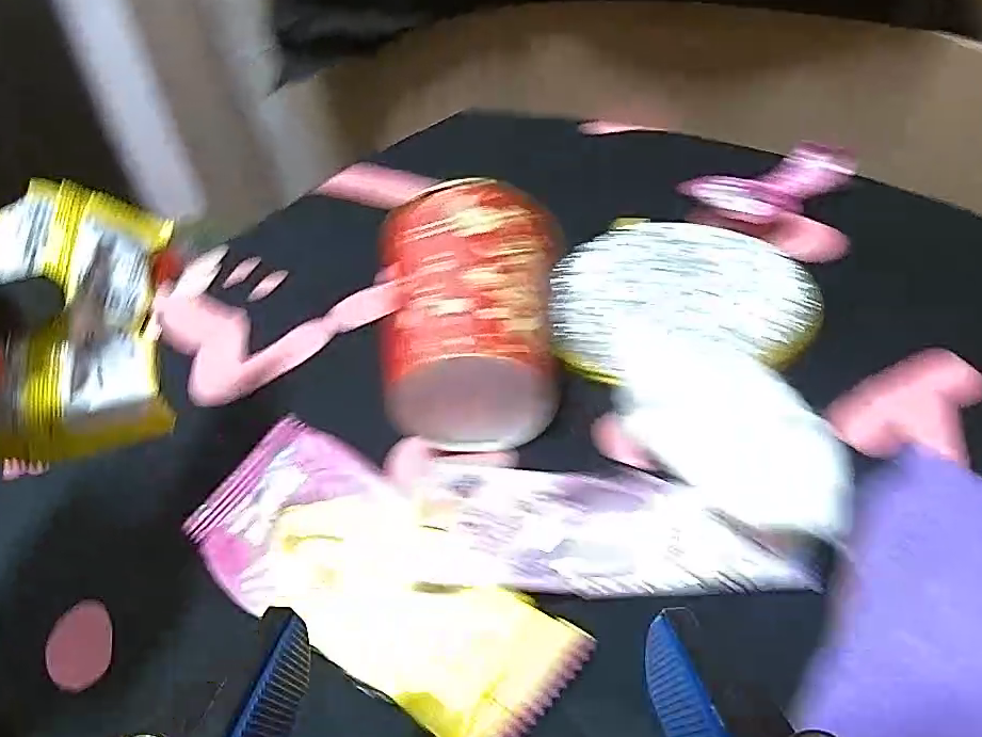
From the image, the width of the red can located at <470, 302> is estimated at 5 cm.
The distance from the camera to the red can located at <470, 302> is 20 cm.
